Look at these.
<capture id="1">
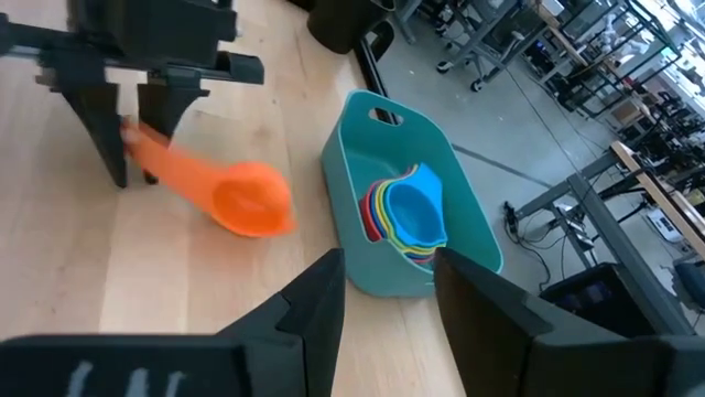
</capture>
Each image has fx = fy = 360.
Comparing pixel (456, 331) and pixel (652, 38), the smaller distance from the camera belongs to pixel (456, 331).
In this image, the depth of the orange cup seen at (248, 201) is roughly 0.2 m.
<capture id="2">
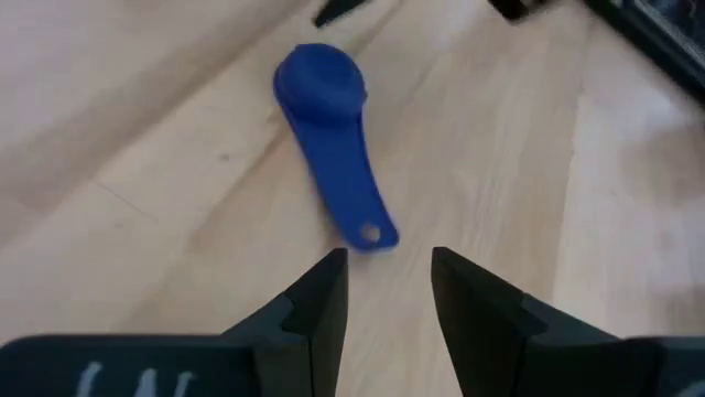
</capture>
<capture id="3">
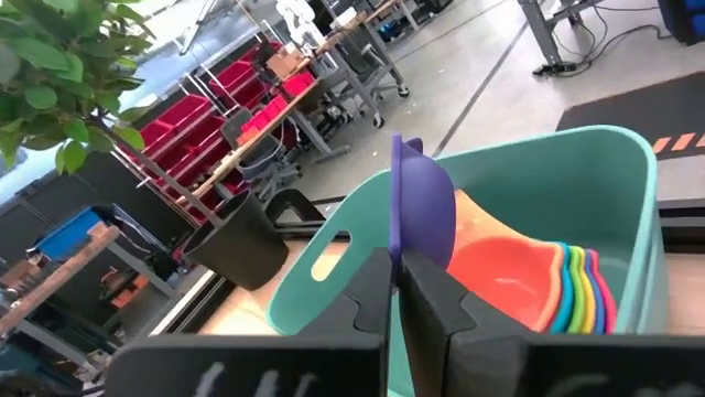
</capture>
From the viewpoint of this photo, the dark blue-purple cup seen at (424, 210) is 0.1 m away.
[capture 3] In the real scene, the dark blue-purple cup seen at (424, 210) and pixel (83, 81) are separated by 0.4 m, point to point.
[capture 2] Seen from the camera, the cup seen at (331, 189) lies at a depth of 0.2 m.
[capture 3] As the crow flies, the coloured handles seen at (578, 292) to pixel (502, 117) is 2.3 m.
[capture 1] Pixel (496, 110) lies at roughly 3.7 m from the camera.
